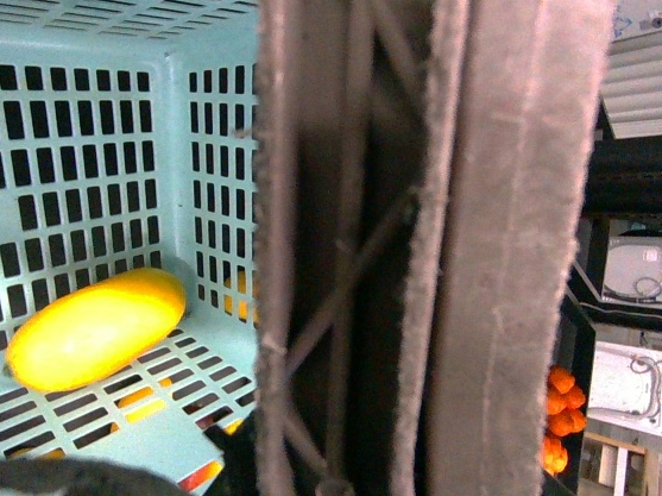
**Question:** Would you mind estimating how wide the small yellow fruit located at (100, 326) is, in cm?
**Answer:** The small yellow fruit located at (100, 326): about 5.5cm.

